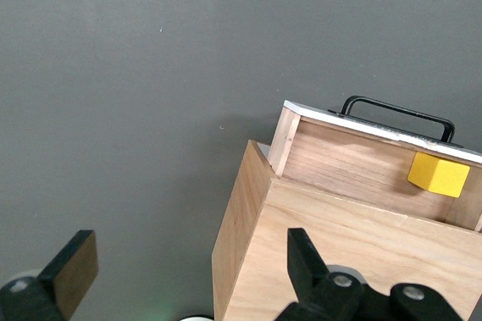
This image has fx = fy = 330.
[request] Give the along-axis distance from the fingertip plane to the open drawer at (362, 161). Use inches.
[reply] 12.6
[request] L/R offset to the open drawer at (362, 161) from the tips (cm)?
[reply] right: 23.1
